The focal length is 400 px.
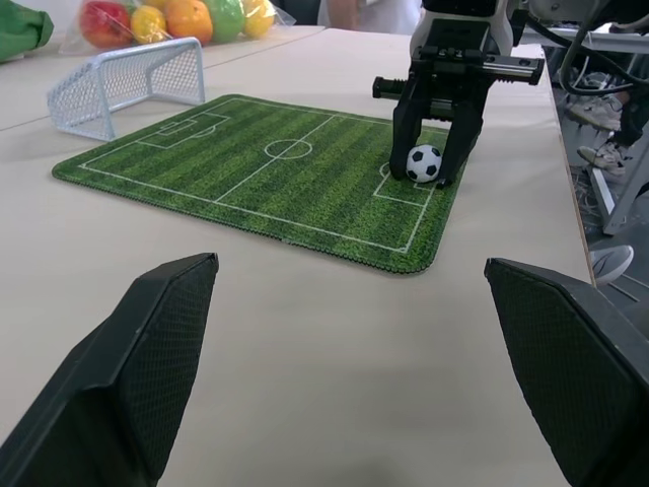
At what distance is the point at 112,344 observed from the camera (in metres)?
0.061

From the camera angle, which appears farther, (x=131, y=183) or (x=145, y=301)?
(x=131, y=183)

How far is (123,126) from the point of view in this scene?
32.3 centimetres

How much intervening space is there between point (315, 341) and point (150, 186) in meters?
0.153

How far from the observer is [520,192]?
0.247 metres

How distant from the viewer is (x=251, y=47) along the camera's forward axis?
635 millimetres

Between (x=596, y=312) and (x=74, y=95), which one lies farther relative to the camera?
(x=74, y=95)

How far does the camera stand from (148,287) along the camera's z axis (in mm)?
73

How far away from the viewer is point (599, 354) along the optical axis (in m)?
0.062

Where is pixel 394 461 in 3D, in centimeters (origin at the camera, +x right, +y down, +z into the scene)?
(1.9, 6.0, 10.9)

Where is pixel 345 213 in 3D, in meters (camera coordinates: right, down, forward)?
(0.011, -0.017, 0.213)

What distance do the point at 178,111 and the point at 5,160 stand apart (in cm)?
13.8

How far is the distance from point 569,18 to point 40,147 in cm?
38.6

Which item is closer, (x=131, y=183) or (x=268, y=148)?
(x=131, y=183)

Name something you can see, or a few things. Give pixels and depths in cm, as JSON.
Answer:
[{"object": "field mat", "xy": [254, 172], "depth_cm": 25.3}]

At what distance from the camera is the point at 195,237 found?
0.650ft

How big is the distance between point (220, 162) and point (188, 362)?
203 millimetres

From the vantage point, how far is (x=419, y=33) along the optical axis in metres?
0.263
